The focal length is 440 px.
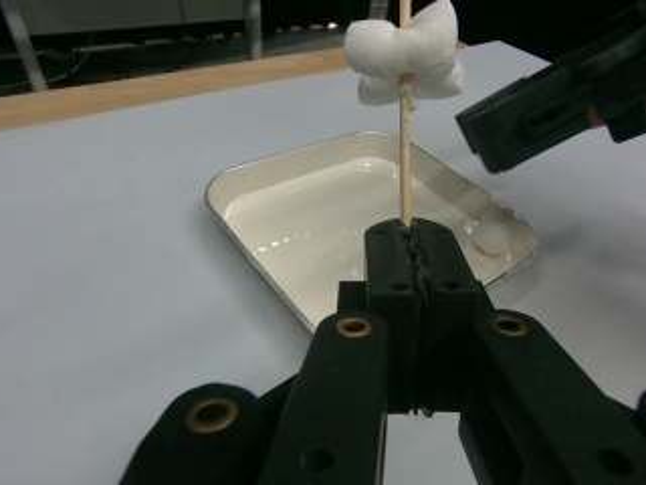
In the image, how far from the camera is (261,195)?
0.281 m

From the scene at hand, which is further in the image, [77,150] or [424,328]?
[77,150]

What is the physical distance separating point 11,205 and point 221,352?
0.522ft

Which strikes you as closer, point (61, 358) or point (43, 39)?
point (61, 358)

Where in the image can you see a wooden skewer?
[402, 152]

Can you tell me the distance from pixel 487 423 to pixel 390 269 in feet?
0.105

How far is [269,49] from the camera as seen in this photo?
2093mm

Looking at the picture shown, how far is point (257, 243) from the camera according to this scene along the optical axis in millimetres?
248

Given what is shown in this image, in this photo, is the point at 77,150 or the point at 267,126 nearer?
the point at 77,150

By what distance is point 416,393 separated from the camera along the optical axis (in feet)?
0.267

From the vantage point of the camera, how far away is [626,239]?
0.277 m

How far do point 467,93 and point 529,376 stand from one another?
42.3 cm

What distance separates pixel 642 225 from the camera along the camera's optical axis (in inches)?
11.40

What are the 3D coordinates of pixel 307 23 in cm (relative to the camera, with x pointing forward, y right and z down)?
(228.6, -7.4, -113.8)

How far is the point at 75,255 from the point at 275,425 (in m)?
0.210

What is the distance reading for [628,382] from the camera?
19.6 cm

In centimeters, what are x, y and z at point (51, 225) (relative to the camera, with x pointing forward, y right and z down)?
(25.0, -14.6, -0.9)

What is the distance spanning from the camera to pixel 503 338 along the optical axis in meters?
0.067
